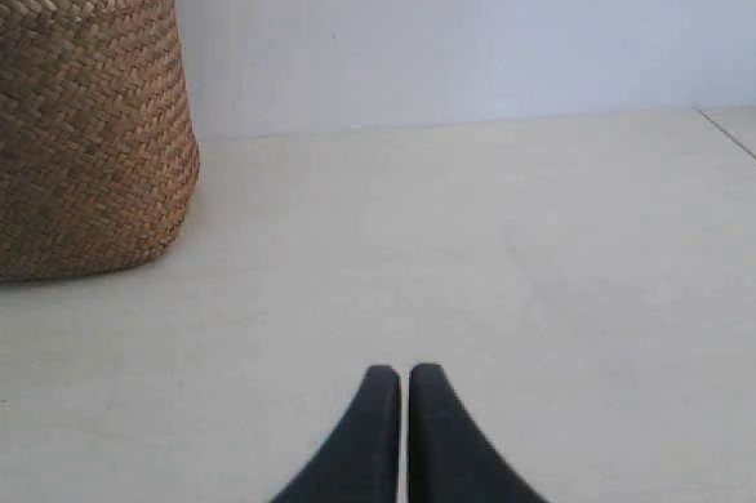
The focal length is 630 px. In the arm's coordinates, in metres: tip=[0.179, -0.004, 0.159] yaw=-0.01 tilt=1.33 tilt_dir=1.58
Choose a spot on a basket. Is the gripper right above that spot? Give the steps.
Basket: pixel (89, 111)
Going straight down, the gripper lands: below the picture
Gap right in the picture ~ -0.205 m
Gap up in the picture ~ 0.304 m
Picture right, in the arm's axes = (cos(yaw), sin(yaw)) = (cos(-0.01), sin(-0.01)) = (1.000, -0.010)
Picture up, in the arm's axes = (-sin(yaw), cos(yaw)) = (0.010, 1.000)
Move = gap right * picture right + gap up * picture up = -0.205 * (1.000, -0.010) + 0.304 * (0.010, 1.000) = (-0.202, 0.306) m
Goal = tip + move = (0.179, -0.004) + (-0.202, 0.306) = (-0.023, 0.302) m
Distance to move = sqrt((-0.202)**2 + 0.306**2) = 0.367 m
Lined up (within 0.02 m)? 0.367 >= 0.02, so no
